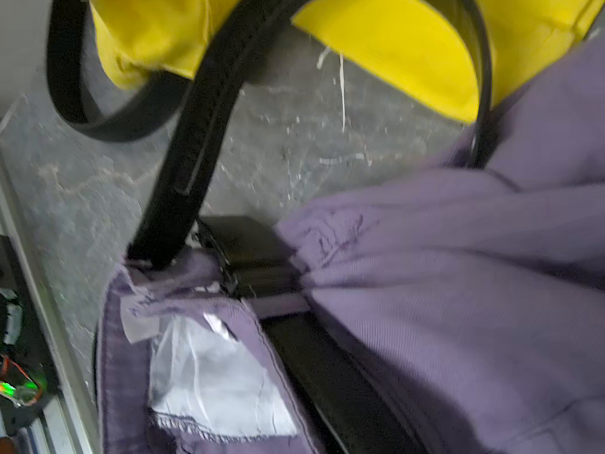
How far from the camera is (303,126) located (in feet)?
0.924

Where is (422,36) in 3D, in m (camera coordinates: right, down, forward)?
(0.074, -0.107, 0.244)

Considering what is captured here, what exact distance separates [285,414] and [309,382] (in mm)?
54

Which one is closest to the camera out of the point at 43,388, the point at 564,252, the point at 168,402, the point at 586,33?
the point at 564,252

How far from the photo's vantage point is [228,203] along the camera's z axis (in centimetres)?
30.0

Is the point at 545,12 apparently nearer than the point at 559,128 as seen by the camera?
No

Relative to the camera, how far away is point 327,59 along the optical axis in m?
0.285

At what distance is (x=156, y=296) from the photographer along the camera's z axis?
207 millimetres

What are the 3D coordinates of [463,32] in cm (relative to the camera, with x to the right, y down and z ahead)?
(8.6, -9.5, 21.2)

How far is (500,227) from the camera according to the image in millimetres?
163

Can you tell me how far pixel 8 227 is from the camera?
17.81 inches

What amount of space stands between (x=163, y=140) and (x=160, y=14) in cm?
12.7

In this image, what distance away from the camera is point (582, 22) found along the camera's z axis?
20.1cm

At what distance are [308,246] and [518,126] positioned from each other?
0.399ft

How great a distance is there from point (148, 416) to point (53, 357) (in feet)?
0.526

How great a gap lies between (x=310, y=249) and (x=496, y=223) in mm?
102

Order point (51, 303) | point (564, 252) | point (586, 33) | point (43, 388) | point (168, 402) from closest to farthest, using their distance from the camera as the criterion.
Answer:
1. point (564, 252)
2. point (586, 33)
3. point (168, 402)
4. point (43, 388)
5. point (51, 303)

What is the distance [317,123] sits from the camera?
0.276m

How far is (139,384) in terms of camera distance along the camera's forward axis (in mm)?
260

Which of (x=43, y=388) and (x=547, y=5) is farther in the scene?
(x=43, y=388)

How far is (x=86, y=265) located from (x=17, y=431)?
152 millimetres

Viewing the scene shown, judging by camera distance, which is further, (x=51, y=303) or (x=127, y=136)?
(x=51, y=303)

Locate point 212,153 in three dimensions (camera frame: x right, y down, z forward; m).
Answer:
(-0.049, -0.037, 0.226)
